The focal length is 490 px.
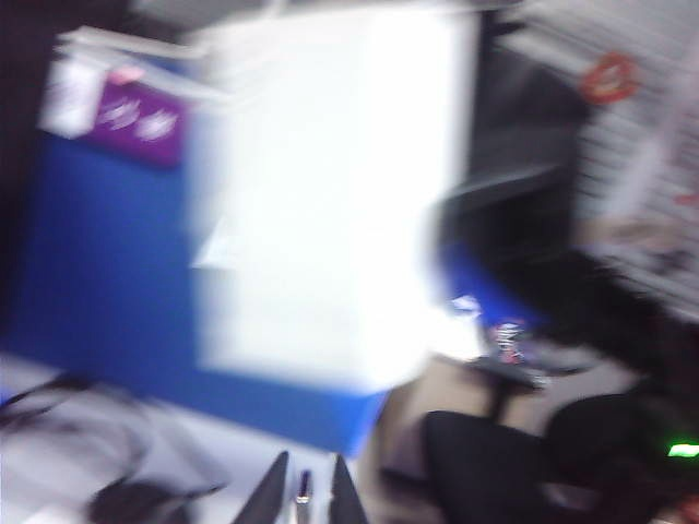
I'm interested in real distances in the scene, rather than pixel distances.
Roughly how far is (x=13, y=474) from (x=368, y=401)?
0.455 meters

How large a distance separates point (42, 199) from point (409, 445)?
1295mm

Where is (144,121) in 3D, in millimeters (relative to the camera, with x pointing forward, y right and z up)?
(641, -275, 182)

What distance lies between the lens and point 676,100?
161.7 cm

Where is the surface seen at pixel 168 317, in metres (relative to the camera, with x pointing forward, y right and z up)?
(0.726, -0.278, -0.079)

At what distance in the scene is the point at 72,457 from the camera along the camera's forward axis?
566mm

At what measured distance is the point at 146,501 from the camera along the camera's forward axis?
50.7 cm

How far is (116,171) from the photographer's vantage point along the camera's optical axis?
0.665 metres

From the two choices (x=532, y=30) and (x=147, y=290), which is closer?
(x=147, y=290)

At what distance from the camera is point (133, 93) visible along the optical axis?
633 mm

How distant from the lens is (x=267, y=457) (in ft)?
2.337

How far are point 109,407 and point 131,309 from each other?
0.139 m

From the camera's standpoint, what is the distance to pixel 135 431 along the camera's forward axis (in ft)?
2.224

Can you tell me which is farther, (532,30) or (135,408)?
(532,30)

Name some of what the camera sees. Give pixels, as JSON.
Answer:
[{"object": "small pale plug", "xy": [303, 485]}]

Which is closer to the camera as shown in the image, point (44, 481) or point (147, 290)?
point (44, 481)

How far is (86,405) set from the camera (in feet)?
2.257

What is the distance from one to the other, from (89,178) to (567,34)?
1.495 m
